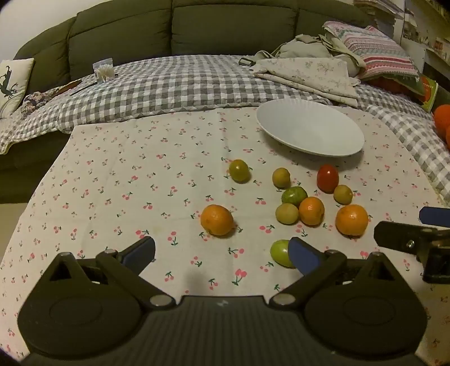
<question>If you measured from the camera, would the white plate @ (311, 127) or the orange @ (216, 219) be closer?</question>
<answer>It's the orange.</answer>
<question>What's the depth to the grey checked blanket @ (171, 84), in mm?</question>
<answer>Looks like 457 millimeters.</answer>
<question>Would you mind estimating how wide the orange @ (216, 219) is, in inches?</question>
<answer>Around 1.5 inches, I'd say.</answer>
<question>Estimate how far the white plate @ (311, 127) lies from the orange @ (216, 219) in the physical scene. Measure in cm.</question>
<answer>I get 30.6 centimeters.</answer>
